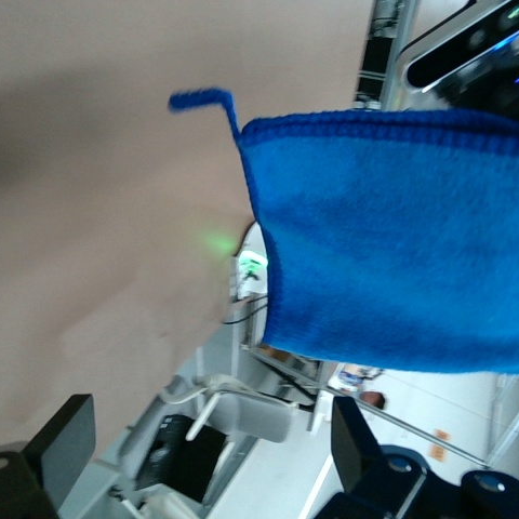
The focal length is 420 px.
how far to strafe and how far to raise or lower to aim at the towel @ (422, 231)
3.3 inches to the right and 2.9 inches up
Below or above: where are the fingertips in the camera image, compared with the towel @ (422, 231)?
below
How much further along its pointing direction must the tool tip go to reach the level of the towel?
approx. 0.4 inches
